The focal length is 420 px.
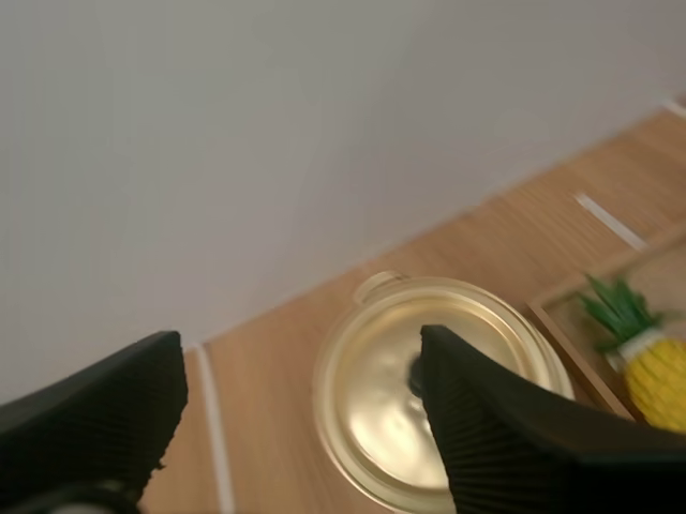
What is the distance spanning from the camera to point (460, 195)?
464mm

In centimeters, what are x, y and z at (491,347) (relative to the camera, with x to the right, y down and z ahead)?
(10.3, 6.7, 30.5)

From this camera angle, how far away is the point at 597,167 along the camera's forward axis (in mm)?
460

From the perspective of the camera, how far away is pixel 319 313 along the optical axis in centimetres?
45.9

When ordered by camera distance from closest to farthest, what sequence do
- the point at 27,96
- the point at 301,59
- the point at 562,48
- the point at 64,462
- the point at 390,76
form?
the point at 64,462 < the point at 27,96 < the point at 301,59 < the point at 390,76 < the point at 562,48

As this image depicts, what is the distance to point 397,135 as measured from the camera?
37.9 cm

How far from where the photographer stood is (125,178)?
1.015 ft

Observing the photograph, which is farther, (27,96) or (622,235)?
(622,235)

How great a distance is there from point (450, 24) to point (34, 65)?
11.28 inches

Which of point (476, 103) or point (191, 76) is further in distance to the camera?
point (476, 103)

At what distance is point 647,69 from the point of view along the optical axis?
0.438m

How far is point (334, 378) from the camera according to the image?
313 mm

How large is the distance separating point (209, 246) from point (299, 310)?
0.435 feet

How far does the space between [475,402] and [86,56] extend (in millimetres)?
293

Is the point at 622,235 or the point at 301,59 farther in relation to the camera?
the point at 622,235

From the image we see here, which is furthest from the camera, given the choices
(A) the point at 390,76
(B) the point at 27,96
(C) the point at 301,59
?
(A) the point at 390,76

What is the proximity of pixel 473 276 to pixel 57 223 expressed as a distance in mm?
369

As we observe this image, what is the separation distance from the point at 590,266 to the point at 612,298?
9.2 cm

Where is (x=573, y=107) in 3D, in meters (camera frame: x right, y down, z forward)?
(0.236, -0.157, 0.437)

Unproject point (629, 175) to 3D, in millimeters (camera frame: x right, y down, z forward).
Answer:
(298, -87, 441)

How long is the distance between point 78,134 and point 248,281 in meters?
0.204

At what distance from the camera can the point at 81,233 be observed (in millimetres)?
326

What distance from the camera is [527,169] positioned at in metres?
0.475
